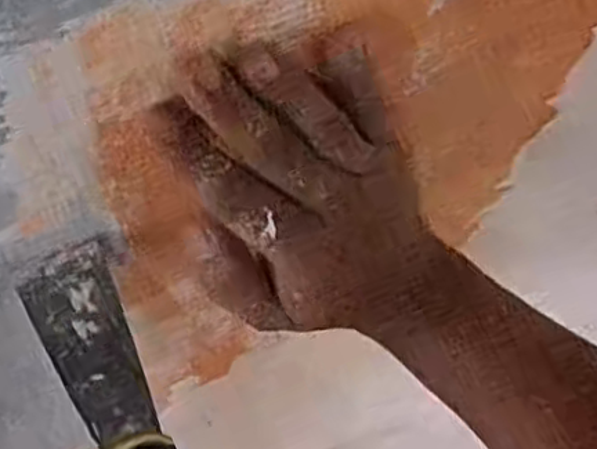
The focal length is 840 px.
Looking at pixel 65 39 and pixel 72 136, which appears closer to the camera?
pixel 65 39

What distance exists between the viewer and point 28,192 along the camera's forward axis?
0.972ft

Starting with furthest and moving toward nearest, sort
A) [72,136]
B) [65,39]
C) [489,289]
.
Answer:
[489,289], [72,136], [65,39]

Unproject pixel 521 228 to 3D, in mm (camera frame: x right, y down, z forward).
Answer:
(276, 5, 1103)

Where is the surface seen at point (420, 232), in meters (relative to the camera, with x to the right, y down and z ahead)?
(0.055, 0.004, 0.395)

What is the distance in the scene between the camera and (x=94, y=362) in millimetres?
342

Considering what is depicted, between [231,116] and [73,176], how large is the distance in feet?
0.203

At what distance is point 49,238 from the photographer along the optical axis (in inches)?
12.61

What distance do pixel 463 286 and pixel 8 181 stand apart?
0.719ft

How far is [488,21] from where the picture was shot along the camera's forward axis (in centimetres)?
36.1

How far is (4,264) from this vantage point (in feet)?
1.043

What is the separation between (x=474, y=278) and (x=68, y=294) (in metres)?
0.189

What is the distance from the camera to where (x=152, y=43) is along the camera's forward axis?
269 mm

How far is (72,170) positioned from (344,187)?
0.109 m

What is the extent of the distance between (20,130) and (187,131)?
5.9 centimetres

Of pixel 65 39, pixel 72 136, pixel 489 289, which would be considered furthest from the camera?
pixel 489 289

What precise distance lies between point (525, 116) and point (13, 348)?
0.273m

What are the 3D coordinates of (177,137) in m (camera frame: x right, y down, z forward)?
(-0.043, -0.031, 0.297)

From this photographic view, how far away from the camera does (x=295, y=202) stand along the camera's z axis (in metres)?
0.324

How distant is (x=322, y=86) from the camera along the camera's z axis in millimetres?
318

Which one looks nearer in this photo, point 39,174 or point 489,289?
point 39,174

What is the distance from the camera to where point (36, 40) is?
24.7cm
